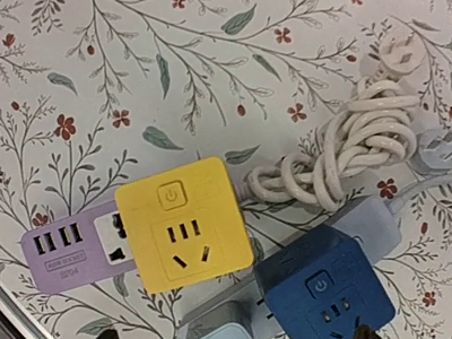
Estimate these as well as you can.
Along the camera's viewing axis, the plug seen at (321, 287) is 189 millimeters out.
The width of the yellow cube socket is 58 millimeters.
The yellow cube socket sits 189 millimeters from the camera.
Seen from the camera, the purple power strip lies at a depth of 244 millimeters.
